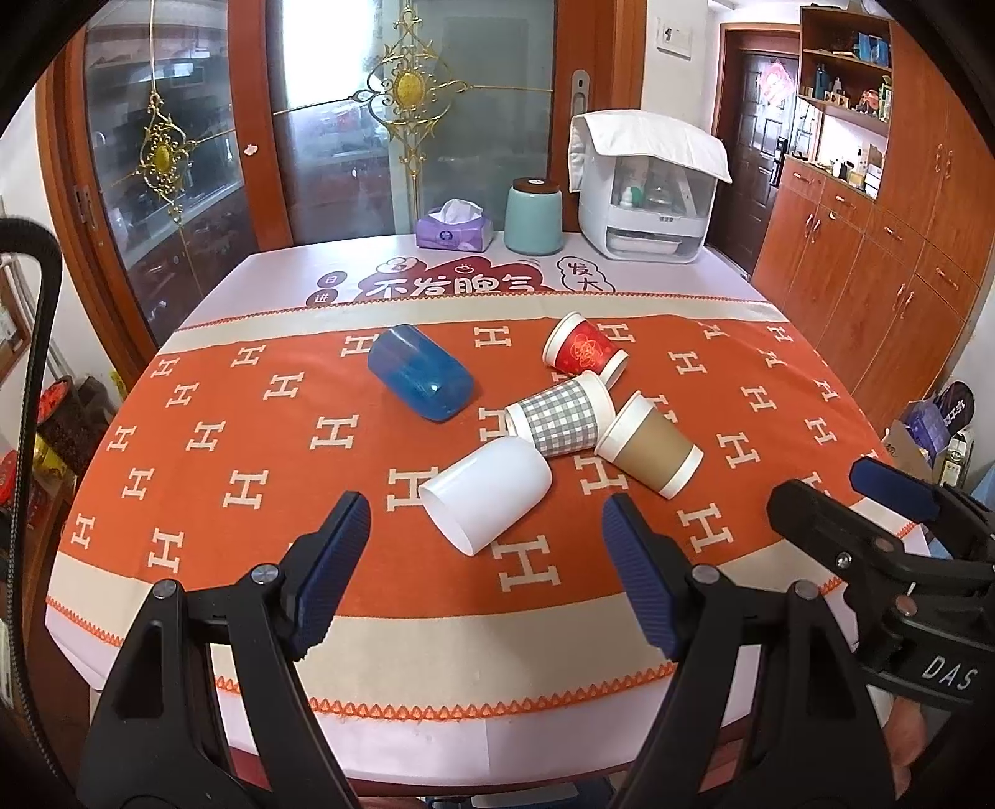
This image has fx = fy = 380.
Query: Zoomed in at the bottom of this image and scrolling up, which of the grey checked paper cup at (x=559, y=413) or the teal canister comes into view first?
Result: The grey checked paper cup
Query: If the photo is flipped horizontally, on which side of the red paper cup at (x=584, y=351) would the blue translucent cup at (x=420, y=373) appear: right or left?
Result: Right
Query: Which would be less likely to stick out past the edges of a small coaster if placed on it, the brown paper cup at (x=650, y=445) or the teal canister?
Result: The brown paper cup
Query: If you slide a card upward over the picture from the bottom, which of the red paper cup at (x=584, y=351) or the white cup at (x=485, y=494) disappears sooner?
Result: The white cup
